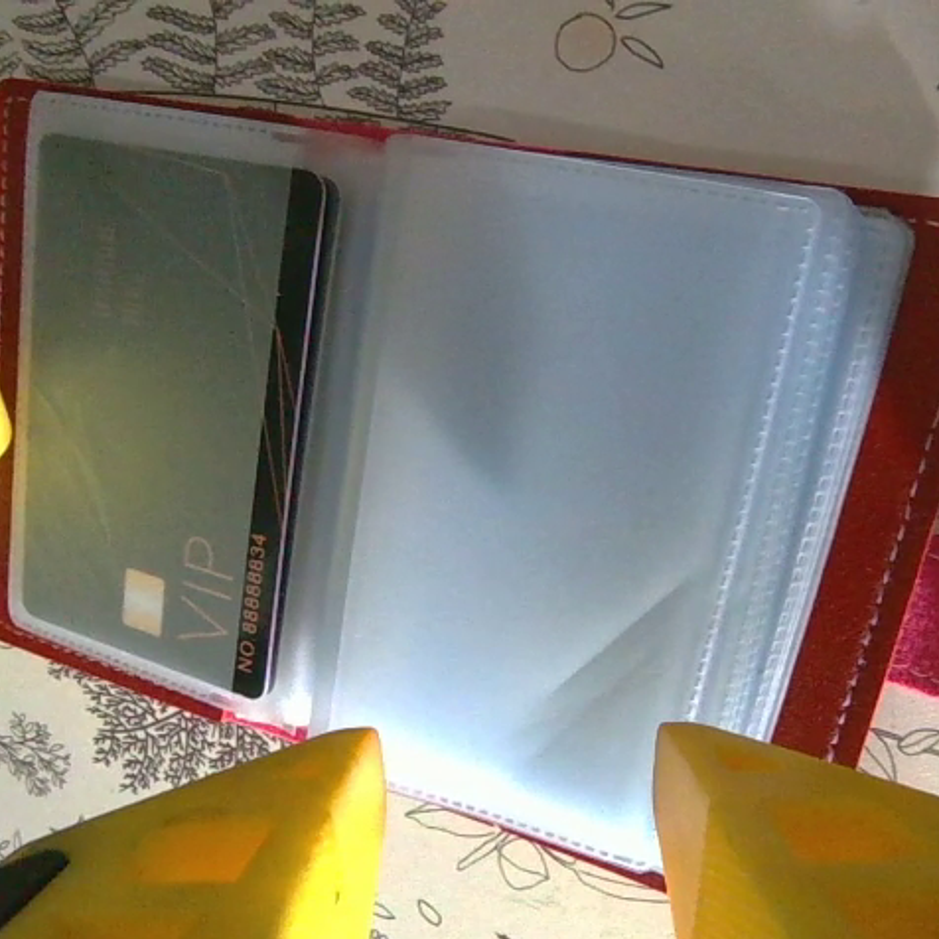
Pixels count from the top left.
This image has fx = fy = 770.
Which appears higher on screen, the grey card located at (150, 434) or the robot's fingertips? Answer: The grey card located at (150, 434) is higher in the shot.
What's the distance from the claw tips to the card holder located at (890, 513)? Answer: Roughly 5.8 cm.
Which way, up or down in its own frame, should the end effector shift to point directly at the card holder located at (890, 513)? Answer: In the gripper frame, the vertical direction toward the card holder located at (890, 513) is up.
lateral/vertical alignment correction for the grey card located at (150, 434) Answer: Needs 6.0 cm left and 2.4 cm up to point at the grey card located at (150, 434).
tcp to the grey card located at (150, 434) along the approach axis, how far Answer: Around 4.9 cm forward.
